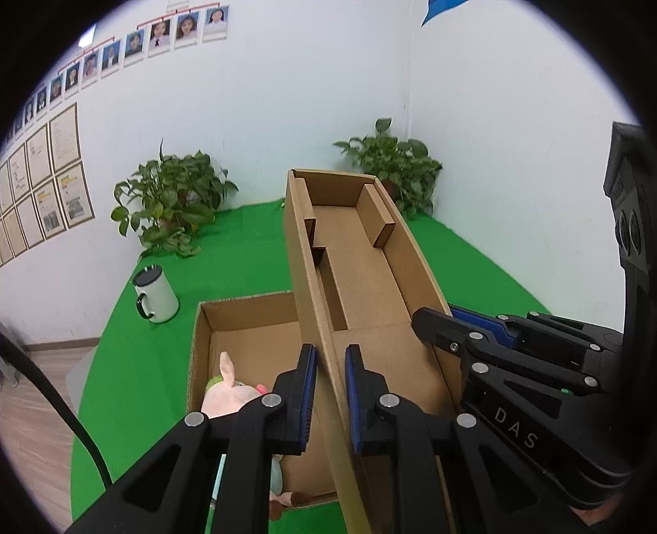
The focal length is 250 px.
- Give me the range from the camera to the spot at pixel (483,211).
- The depth is 76.6 cm.
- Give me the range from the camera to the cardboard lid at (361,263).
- The depth is 18.0 cm.
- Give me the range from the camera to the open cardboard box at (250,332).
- The depth is 47.7 cm.
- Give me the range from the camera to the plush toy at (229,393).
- The depth is 26.7 cm.
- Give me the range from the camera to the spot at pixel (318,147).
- The depth is 106.2 cm.
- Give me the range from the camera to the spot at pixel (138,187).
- The depth is 74.8 cm.
